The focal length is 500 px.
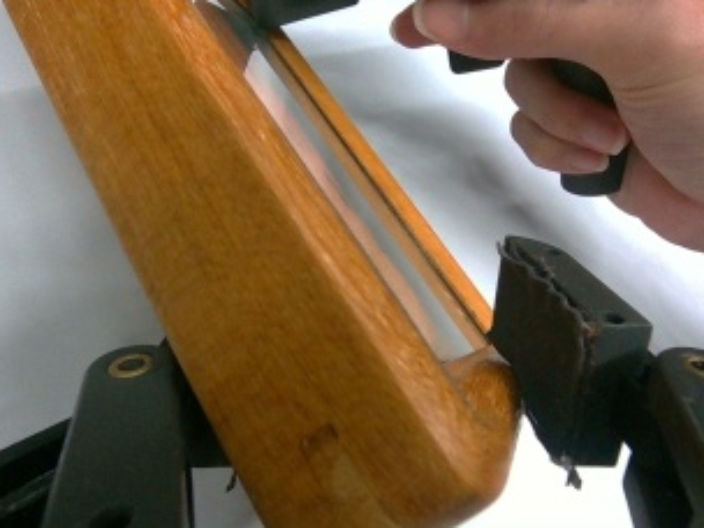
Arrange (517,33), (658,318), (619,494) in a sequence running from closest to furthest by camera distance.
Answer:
(517,33)
(619,494)
(658,318)

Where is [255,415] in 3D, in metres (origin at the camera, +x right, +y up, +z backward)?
(-0.014, -0.022, -0.073)

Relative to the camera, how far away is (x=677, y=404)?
0.212ft

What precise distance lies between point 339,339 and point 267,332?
0.035 ft

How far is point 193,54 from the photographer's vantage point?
79 mm

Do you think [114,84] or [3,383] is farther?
[3,383]

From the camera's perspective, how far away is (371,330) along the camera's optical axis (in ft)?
0.229

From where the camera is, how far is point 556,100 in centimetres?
16.8

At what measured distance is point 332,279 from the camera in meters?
0.071

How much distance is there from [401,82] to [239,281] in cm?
20.3

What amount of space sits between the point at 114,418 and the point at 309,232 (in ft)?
0.116

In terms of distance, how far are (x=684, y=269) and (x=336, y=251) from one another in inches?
10.11

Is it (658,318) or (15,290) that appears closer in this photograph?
(15,290)

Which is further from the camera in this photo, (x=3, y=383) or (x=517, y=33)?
(x=517, y=33)

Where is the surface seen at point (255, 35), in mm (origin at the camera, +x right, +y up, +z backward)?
(-33, 78, -171)

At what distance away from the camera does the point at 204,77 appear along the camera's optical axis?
78mm

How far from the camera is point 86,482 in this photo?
0.176 ft

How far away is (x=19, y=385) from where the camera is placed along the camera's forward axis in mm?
110

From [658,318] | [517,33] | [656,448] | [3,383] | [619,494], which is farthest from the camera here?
[658,318]

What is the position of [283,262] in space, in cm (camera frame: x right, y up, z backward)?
(-1.0, 0.0, -7.2)

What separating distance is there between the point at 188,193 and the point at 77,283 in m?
0.070

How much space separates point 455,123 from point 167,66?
194 mm

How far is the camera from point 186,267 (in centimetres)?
7.6
